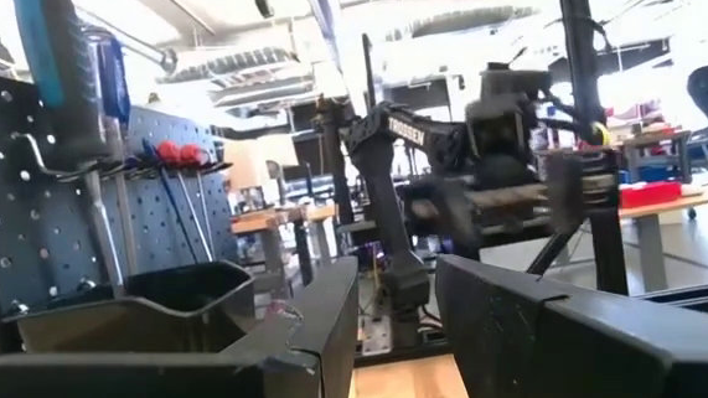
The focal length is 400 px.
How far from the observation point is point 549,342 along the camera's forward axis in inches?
2.32

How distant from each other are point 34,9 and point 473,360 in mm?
324

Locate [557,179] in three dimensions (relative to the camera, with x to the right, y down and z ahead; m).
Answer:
(0.168, -0.016, 0.324)

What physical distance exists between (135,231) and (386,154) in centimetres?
42.3

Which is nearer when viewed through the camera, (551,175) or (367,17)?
(551,175)

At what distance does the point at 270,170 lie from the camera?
7.840 ft

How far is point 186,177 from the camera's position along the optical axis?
44.1 cm

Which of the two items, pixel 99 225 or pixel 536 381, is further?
pixel 99 225

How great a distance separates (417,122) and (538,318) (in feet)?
1.669

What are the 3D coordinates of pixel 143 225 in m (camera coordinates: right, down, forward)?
(-0.189, 0.023, 0.365)

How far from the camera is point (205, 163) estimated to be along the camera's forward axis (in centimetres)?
42.9

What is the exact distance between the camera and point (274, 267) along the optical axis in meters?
2.208

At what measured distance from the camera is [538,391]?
59mm

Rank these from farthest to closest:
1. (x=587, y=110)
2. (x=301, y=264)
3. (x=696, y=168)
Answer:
(x=696, y=168) → (x=301, y=264) → (x=587, y=110)

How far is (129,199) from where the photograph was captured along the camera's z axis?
352 mm

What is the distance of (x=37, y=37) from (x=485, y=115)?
346mm

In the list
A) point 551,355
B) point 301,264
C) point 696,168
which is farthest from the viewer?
point 696,168

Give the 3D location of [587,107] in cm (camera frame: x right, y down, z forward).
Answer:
(37.5, -14.7, 63.0)

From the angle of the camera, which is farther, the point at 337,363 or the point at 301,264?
the point at 301,264

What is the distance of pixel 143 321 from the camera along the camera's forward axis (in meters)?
0.208

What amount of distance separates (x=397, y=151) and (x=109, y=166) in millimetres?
485

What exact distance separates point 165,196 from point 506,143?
33.6cm

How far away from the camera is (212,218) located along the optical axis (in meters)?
0.489
